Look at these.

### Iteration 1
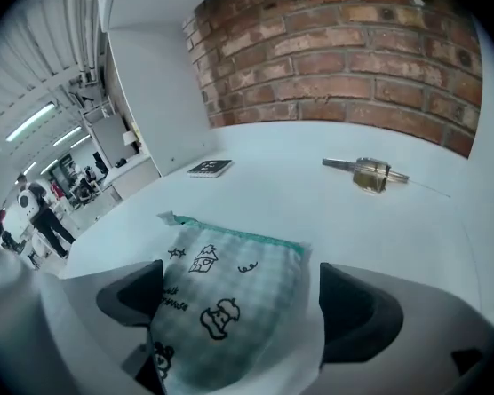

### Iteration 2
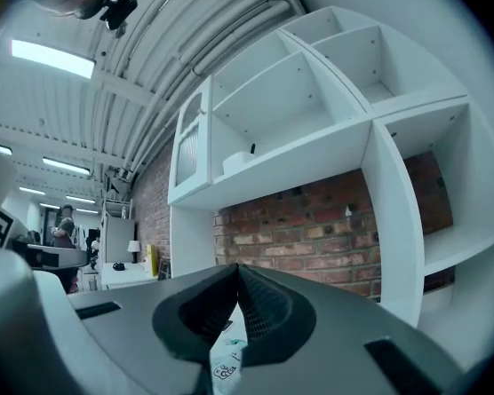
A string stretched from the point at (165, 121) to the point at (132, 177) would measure one hundred ninety-eight centimetres.
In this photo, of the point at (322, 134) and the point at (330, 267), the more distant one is the point at (330, 267).
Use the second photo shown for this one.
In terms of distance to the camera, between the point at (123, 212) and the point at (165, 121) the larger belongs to the point at (123, 212).
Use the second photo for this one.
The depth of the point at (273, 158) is twenty-eight centimetres.
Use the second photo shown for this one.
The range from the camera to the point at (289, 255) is fifty-one centimetres.
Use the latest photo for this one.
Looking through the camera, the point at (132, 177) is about two hundred forty-seven centimetres away.
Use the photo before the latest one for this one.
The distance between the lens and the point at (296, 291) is ten centimetres.
